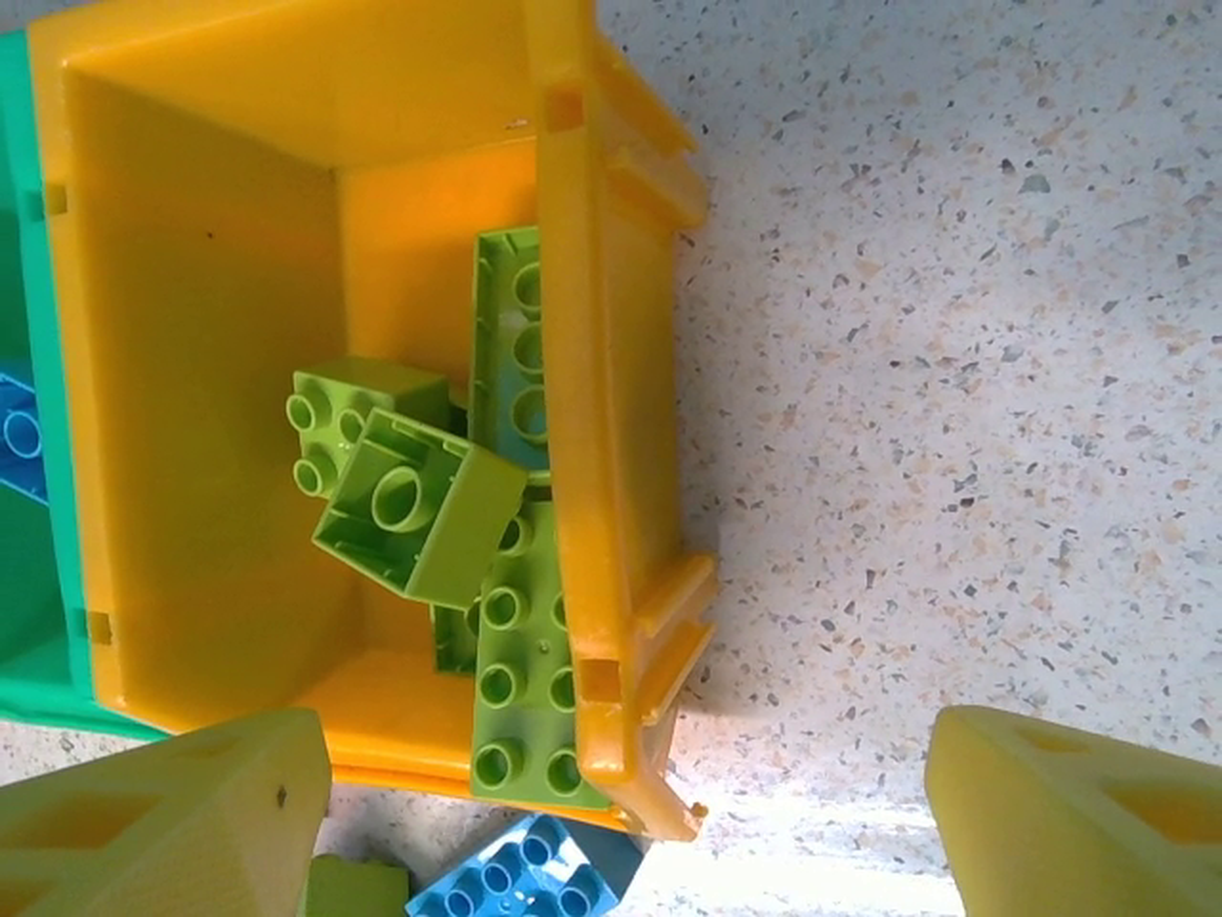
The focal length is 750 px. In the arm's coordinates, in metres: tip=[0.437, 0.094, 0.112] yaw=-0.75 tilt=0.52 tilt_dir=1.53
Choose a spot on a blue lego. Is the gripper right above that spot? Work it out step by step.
Blue lego: pixel (23, 472)
Going straight down, the gripper lands at: (764, 577)
Gap right in the picture: about -0.197 m
Gap up in the picture: about 0.027 m
Picture right, in the arm's axes = (cos(yaw), sin(yaw)) = (cos(-0.75), sin(-0.75)) = (0.732, -0.682)
Picture up, in the arm's axes = (-sin(yaw), cos(yaw)) = (0.682, 0.732)
Move = gap right * picture right + gap up * picture up = -0.197 * (0.732, -0.682) + 0.027 * (0.682, 0.732) = (-0.126, 0.154) m
Goal = tip + move = (0.437, 0.094) + (-0.126, 0.154) = (0.311, 0.248) m
Length of the move = sqrt((-0.126)^2 + 0.154^2) = 0.199 m
Lined up (within 0.02 m)? 0.199 >= 0.02, so no
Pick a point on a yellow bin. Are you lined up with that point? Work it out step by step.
Yellow bin: pixel (277, 172)
Going straight down, the gripper lands at: (764, 577)
Gap right in the picture: about -0.119 m
Gap up in the picture: about 0.105 m
Picture right, in the arm's axes = (cos(yaw), sin(yaw)) = (cos(-0.75), sin(-0.75)) = (0.732, -0.682)
Picture up, in the arm's axes = (-sin(yaw), cos(yaw)) = (0.682, 0.732)
Move = gap right * picture right + gap up * picture up = -0.119 * (0.732, -0.682) + 0.105 * (0.682, 0.732) = (-0.015, 0.158) m
Goal = tip + move = (0.437, 0.094) + (-0.015, 0.158) = (0.422, 0.252) m
Length of the move = sqrt((-0.015)^2 + 0.158^2) = 0.159 m
Lined up (within 0.02 m)? 0.159 >= 0.02, so no
